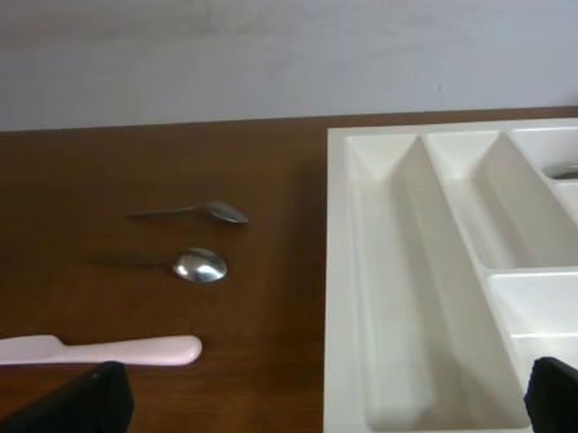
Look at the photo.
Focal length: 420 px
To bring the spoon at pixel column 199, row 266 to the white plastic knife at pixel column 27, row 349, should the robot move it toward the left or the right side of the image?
left
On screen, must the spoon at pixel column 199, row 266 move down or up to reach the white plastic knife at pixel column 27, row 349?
down
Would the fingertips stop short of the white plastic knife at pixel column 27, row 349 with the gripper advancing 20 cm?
no
